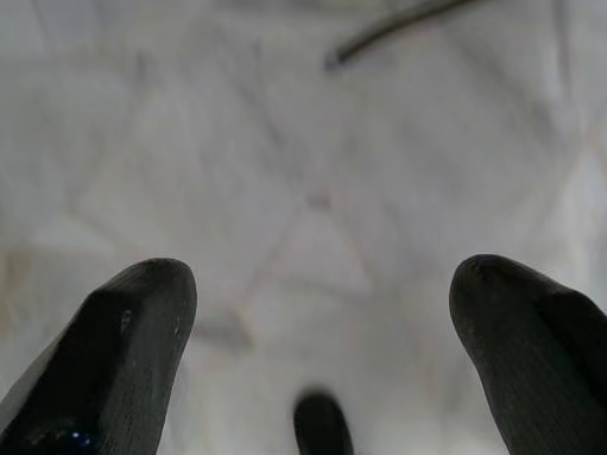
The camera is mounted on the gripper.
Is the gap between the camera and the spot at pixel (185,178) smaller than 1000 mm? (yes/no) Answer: Yes.
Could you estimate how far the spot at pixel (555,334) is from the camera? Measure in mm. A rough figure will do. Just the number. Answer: 67
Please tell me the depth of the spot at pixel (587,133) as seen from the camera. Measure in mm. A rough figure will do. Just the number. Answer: 797
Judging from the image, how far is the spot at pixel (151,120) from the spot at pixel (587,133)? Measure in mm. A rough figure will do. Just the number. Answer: 720
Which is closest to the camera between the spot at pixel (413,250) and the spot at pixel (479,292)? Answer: spot at pixel (479,292)
